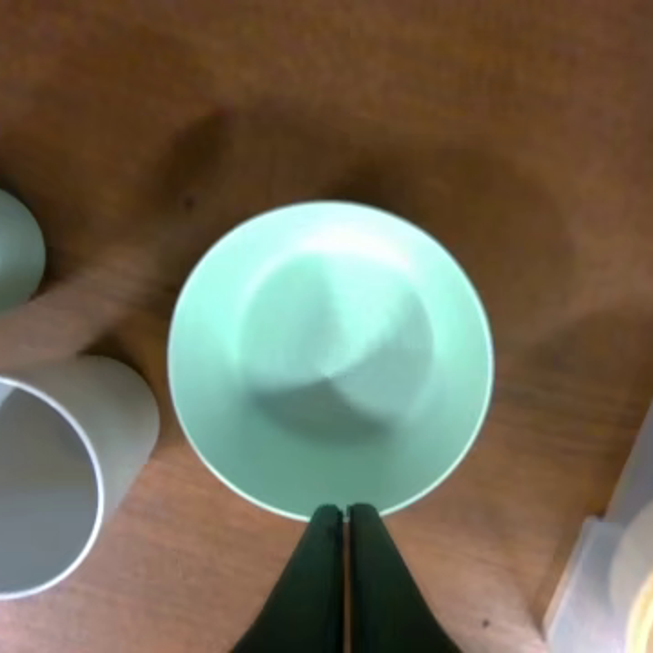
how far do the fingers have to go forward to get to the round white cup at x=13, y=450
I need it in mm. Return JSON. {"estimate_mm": 130}
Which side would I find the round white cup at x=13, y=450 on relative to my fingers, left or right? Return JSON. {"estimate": "left"}
